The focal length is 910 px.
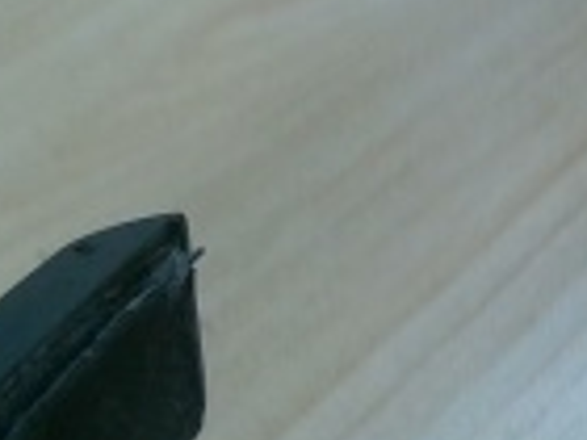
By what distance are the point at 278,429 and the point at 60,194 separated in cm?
9.2

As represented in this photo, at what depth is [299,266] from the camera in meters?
0.223

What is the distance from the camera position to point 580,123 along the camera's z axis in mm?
218

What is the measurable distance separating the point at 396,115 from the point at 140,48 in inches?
3.16

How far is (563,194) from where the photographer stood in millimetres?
210

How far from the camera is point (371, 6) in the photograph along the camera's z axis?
0.257 meters

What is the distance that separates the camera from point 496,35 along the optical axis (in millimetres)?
239

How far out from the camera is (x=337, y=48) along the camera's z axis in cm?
25.3

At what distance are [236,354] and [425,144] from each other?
6.8 cm

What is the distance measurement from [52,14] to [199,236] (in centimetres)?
9.1

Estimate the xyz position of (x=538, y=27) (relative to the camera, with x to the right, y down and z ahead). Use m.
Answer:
(0.065, -0.052, 0.236)

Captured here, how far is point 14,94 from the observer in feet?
0.896

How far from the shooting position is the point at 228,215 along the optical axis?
9.31 inches

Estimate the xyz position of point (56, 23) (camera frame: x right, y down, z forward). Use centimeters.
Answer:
(-6.6, -5.7, 28.0)

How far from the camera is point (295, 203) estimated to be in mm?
232

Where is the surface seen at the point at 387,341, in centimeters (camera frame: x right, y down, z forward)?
(2.2, 2.7, 20.7)

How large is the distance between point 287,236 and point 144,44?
8.0 cm

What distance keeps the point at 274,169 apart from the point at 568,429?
0.100 meters
